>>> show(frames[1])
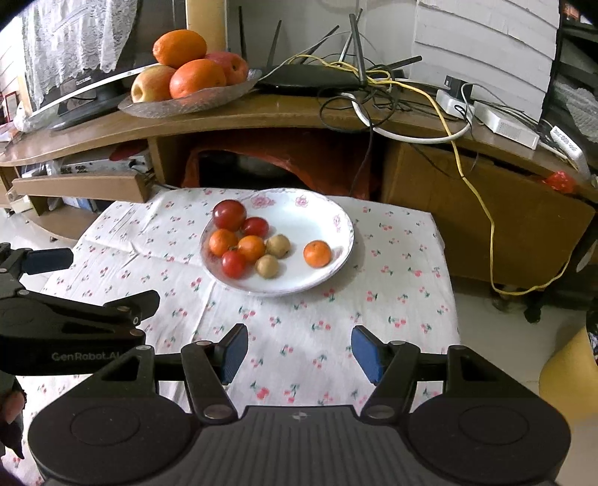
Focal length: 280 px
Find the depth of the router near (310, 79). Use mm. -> 417
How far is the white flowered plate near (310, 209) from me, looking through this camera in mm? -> 371
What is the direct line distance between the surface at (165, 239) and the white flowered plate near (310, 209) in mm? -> 212
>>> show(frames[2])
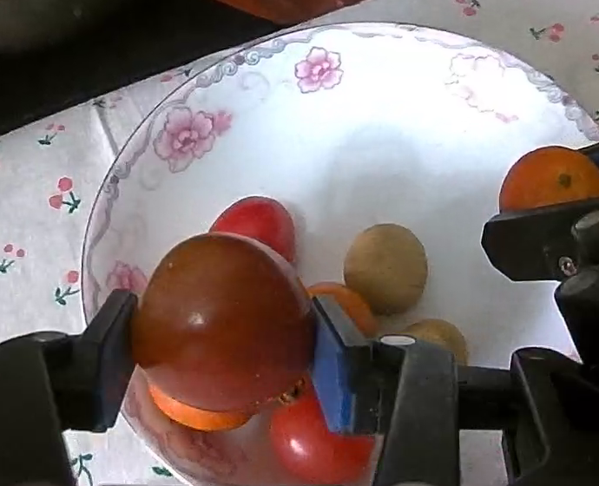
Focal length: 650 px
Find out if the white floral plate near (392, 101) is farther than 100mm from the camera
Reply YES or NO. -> YES
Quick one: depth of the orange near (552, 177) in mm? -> 160
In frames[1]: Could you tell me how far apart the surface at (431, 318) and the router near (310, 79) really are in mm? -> 433
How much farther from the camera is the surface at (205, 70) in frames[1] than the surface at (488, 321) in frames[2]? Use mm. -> 89
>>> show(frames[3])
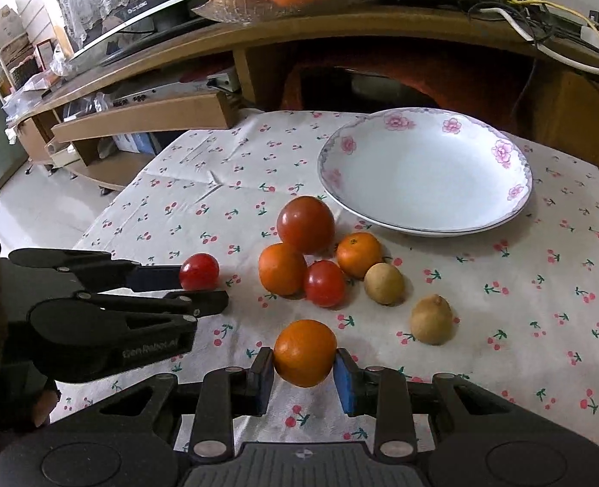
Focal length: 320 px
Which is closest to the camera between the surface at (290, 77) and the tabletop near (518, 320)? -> tabletop near (518, 320)
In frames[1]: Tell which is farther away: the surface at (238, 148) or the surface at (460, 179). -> surface at (238, 148)
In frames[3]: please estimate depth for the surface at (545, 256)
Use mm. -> 190
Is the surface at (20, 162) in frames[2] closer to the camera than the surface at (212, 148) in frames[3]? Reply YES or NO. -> YES
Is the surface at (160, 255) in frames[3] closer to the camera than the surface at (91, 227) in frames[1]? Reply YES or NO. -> YES
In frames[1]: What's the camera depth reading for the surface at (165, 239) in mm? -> 366
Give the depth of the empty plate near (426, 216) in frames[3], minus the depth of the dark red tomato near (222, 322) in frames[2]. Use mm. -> 105
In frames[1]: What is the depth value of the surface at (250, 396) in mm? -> 226
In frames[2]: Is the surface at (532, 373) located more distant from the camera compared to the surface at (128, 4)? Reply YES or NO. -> NO
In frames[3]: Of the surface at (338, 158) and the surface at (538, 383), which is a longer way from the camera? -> surface at (338, 158)
